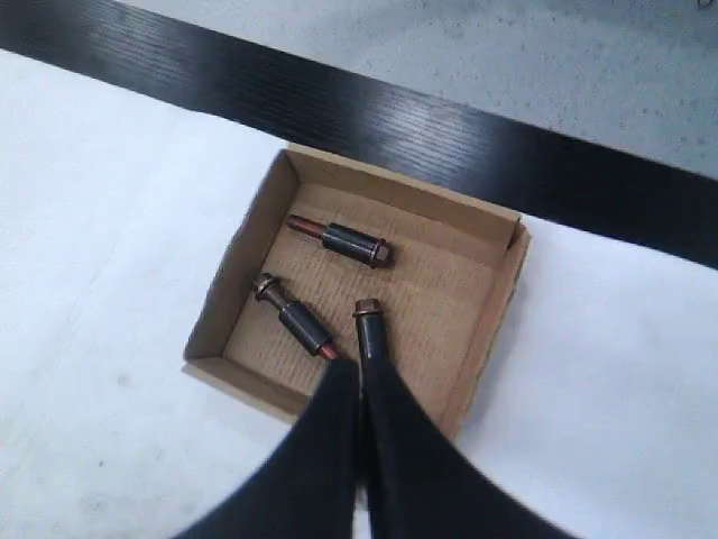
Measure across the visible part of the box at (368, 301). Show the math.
Real span: about 17.3 cm
Edges: (226, 250), (490, 345)
Span in the image = sqrt((490 - 226)^2 + (345 - 250)^2) = 281 px
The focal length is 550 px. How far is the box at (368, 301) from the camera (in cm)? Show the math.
Distance = focal length * real span / span in the image = 550 * 17.3 / 281 = 33.9 cm
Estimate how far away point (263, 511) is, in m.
0.07
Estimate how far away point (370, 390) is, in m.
0.10
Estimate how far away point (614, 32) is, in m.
1.17
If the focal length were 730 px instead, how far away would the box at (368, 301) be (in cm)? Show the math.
Distance = focal length * real span / span in the image = 730 * 17.3 / 281 = 44.9 cm
